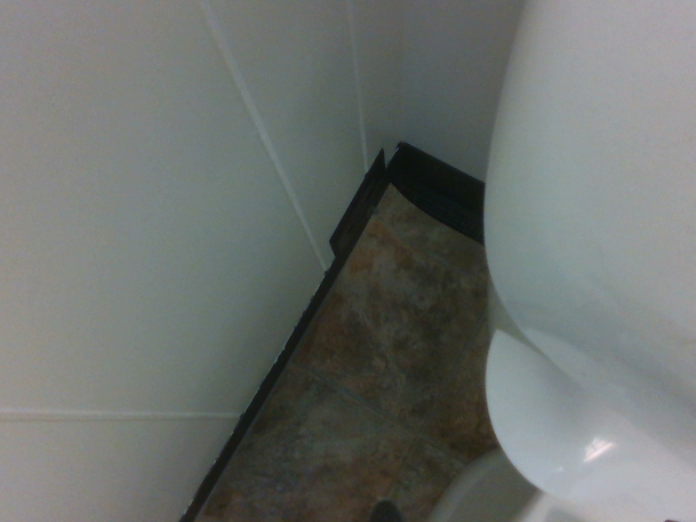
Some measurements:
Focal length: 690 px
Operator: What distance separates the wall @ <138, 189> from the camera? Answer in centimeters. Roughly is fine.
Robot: 33 centimeters.
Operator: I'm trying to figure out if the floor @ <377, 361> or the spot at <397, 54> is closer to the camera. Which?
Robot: The spot at <397, 54>.
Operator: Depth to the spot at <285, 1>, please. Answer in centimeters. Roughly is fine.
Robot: 37 centimeters.
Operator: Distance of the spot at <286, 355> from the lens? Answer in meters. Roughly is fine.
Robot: 0.79 meters.
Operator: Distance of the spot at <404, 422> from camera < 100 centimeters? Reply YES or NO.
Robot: YES.
